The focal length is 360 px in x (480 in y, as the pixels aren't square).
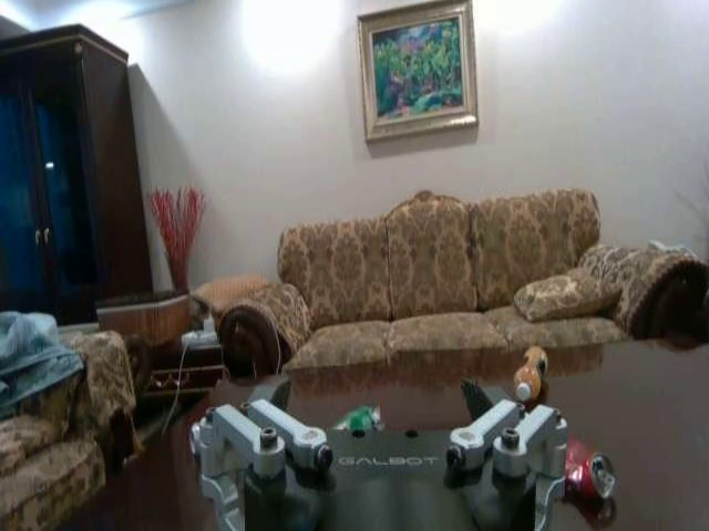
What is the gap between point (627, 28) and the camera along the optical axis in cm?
234.6

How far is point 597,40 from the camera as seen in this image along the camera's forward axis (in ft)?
7.791

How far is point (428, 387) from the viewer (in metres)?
1.084

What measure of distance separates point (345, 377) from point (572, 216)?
5.559ft

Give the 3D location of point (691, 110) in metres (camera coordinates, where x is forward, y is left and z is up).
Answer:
(2.336, -2.192, 0.802)

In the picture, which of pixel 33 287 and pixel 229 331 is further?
pixel 33 287

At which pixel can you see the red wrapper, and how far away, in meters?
[587, 475], 0.581 meters

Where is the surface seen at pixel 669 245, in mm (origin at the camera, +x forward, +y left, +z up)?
(2360, -2073, 140)

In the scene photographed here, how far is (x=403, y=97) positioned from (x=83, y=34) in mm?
2182

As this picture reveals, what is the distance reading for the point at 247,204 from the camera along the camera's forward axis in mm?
2741

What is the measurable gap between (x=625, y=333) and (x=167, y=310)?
234.1 centimetres

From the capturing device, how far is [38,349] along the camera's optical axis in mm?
1281

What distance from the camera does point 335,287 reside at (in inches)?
92.24

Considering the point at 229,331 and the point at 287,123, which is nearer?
the point at 229,331

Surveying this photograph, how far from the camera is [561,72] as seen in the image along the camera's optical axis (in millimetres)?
2418

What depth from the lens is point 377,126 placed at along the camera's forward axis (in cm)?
258.1

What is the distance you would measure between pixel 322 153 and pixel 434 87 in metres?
0.869
